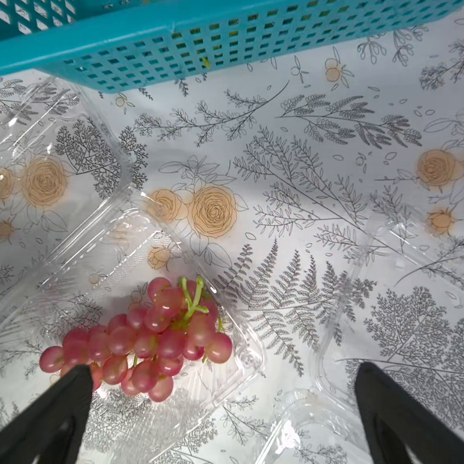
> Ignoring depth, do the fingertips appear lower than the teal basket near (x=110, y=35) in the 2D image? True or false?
True.
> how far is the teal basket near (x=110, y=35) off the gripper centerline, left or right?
Should be 52 millimeters left.
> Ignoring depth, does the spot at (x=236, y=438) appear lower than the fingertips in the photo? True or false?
True.
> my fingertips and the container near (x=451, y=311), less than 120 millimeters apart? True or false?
false
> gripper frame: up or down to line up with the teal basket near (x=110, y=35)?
Go up.
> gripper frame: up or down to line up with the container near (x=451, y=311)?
The gripper should go down.
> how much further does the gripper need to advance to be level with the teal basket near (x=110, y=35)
About 84 millimeters along the axis.
